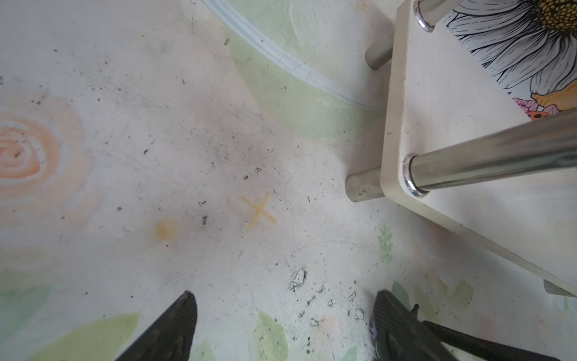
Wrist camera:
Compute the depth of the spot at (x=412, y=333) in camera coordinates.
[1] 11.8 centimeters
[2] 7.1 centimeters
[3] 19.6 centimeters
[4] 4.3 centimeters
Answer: 2
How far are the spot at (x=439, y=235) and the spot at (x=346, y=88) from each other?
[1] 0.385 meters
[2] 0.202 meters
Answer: 2
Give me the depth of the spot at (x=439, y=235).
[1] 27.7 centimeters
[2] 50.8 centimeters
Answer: 1
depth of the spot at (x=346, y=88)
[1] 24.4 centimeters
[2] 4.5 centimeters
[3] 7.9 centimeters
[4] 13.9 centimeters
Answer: 1
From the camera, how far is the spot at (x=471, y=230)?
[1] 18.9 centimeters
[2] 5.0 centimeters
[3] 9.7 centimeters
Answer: 1
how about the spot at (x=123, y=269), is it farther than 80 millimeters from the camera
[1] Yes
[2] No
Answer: 1
